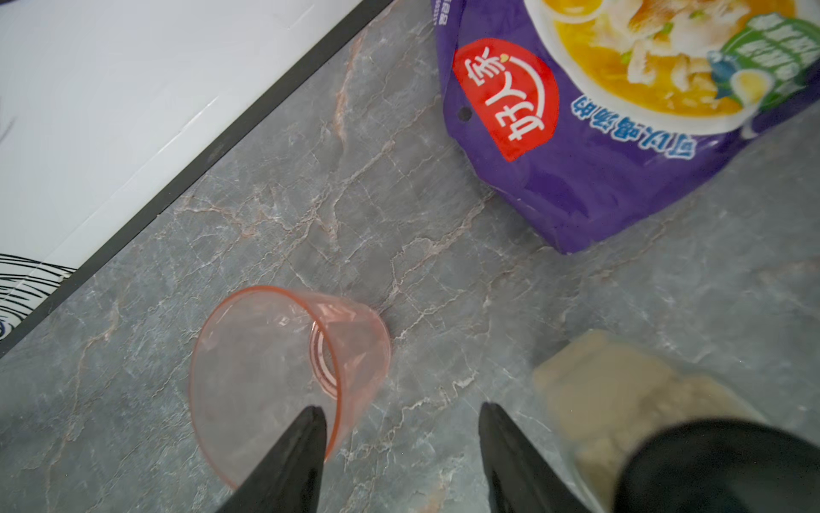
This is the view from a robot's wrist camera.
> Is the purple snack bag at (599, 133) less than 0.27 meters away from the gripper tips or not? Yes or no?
Yes
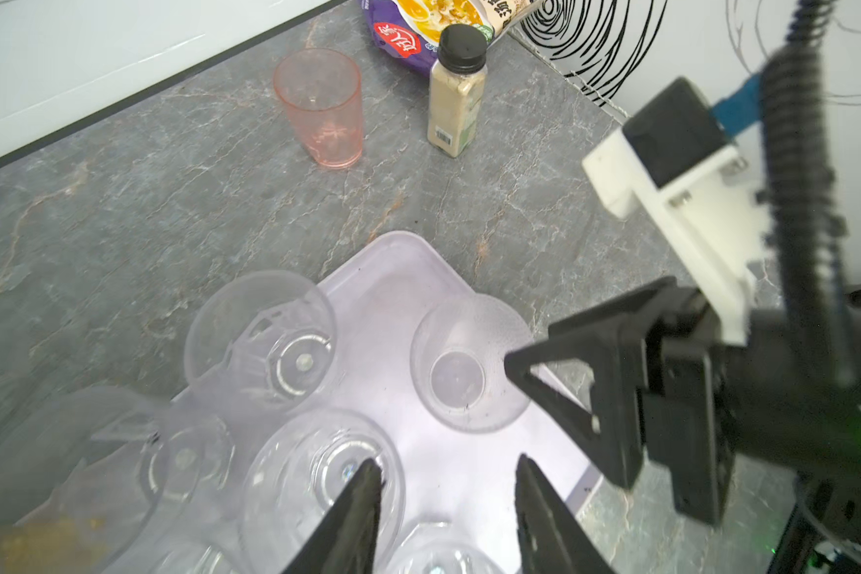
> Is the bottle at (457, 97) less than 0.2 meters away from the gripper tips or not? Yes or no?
No
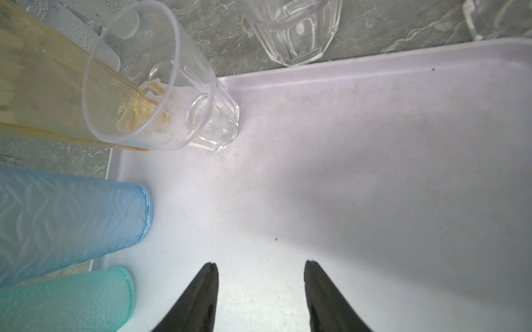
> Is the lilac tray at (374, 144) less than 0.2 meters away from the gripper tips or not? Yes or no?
Yes
